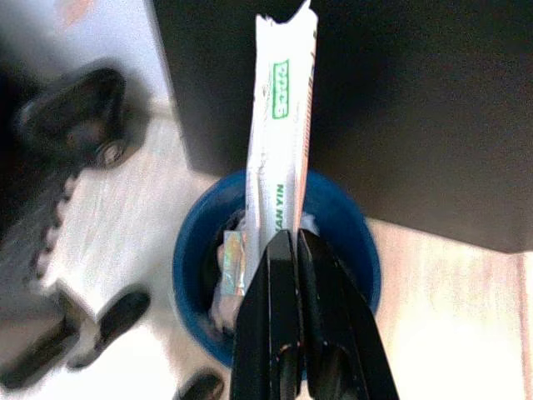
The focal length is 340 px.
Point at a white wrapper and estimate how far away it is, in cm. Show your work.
Position in the image: (278, 150)
Edge pixels: (250, 142), (308, 146)
Apparent size = sqrt((308 - 250)^2 + (146 - 142)^2) = 58 px
Real size ≈ 2.2 cm
Distance from the camera = focal length * real size / apparent size = 340 * 2.2 / 58 = 12.9 cm
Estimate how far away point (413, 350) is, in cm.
69.7
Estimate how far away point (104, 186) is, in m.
0.733
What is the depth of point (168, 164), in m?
0.759
